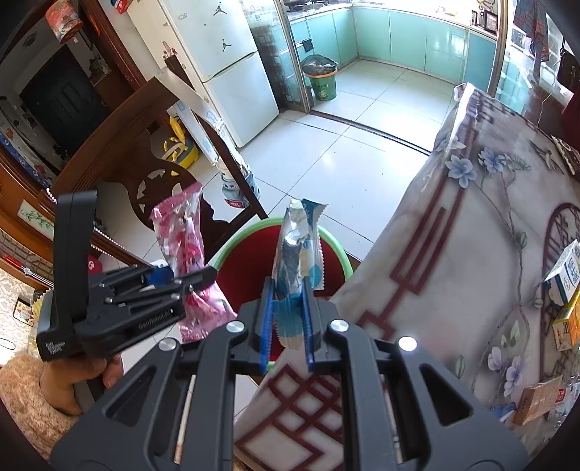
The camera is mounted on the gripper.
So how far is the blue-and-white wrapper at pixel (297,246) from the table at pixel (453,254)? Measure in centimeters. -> 22 cm
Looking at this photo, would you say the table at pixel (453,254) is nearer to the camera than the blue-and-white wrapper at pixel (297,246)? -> No
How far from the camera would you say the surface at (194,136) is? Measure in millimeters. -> 484 mm
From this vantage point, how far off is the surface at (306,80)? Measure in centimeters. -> 151 cm
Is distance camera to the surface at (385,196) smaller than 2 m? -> Yes
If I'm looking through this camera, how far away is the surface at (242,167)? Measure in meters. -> 0.57 m
